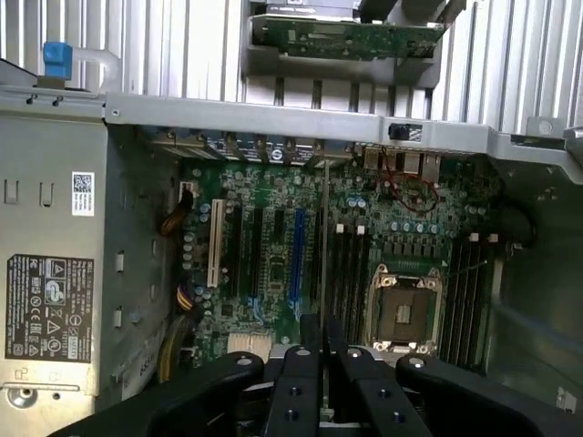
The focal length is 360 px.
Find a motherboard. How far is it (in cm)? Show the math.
Pixel: (258, 255)
Edge pixels: (182, 263), (451, 248)
Apparent size = √((451 - 182)² + (263 - 248)²) = 269 px
Actual size ≈ 27.5 cm
Distance from the camera = focal length · actual size / apparent size = 360 · 27.5 / 269 = 36.8 cm
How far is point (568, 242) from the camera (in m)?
0.28
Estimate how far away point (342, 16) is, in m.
0.29
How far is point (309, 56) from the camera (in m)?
0.35
